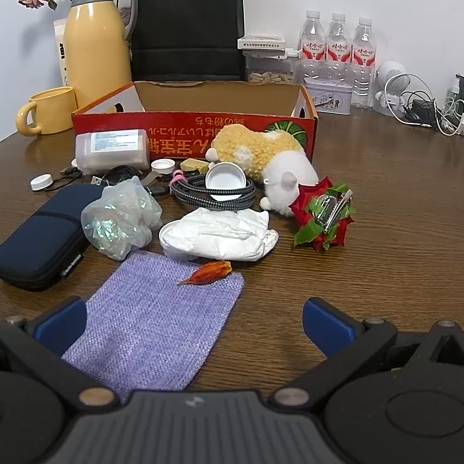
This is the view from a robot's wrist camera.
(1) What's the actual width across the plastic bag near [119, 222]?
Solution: 6.2cm
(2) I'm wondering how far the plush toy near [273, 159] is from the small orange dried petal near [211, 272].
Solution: 15.1cm
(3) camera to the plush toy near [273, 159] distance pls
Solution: 33.0cm
